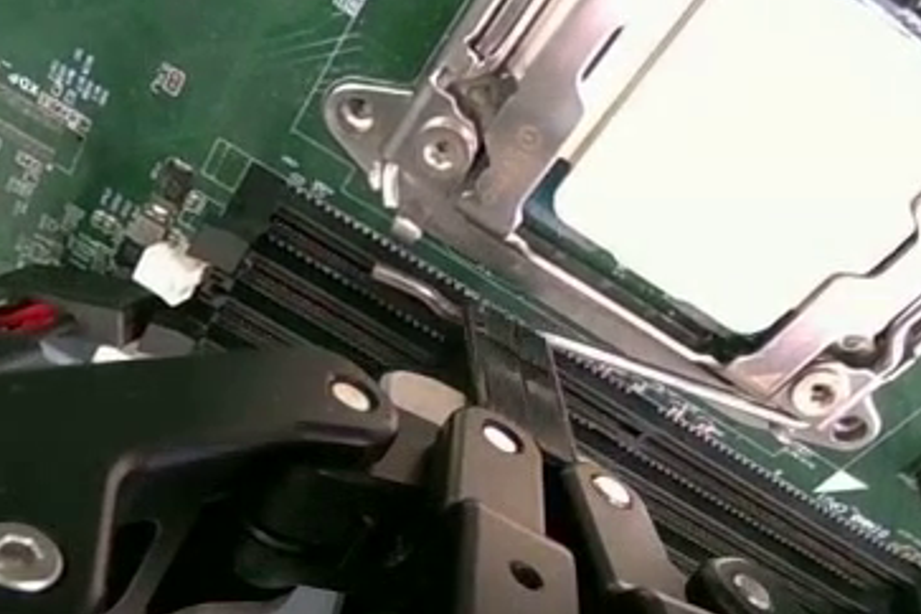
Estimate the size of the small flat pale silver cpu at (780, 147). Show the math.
Real size ≈ 4.3 cm
Opposite edges: (668, 290), (885, 16)
Size in the image = √((885 − 668)² + (290 − 16)²) = 350 px
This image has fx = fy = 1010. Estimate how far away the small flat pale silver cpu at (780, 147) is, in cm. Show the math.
Distance from the camera = focal length × real size ÷ size in the image = 1010 × 4.3 ÷ 350 = 12.4 cm
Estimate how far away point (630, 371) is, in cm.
16.4
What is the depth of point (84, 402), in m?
0.092
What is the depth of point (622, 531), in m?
0.120
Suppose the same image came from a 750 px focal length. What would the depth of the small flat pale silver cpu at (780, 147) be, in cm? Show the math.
Distance from the camera = focal length × real size ÷ size in the image = 750 × 4.3 ÷ 350 = 9.2 cm
